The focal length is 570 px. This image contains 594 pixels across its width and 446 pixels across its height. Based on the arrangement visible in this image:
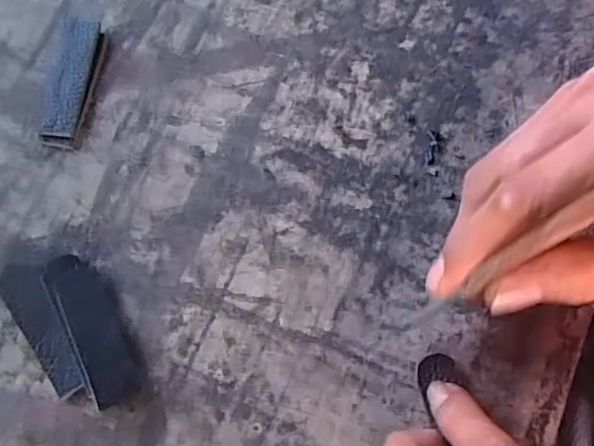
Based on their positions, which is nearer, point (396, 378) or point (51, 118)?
point (396, 378)

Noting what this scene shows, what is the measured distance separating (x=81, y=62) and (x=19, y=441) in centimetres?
16.9

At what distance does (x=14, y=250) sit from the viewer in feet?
0.807

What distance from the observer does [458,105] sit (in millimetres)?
272

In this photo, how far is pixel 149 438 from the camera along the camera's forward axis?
227 millimetres

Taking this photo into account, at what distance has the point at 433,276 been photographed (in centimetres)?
20.4

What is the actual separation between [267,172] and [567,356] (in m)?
0.151

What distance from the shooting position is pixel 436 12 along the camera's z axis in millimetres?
286

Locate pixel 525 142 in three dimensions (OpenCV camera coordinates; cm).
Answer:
(7.7, -2.7, 19.3)

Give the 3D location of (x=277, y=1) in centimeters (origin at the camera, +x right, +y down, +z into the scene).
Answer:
(-1.0, -11.2, 28.8)

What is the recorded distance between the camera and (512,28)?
0.286 m

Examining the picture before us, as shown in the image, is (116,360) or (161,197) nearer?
(116,360)

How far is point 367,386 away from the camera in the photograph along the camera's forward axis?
0.234 meters

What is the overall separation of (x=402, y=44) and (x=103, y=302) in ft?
0.607

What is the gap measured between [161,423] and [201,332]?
1.52 inches

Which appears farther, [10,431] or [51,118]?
[51,118]

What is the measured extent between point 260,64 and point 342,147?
0.058 meters

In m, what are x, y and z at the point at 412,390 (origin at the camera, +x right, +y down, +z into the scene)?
(0.047, 0.069, 0.234)

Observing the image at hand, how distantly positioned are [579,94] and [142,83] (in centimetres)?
18.9

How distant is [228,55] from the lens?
278mm

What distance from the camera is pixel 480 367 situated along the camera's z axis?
0.238m
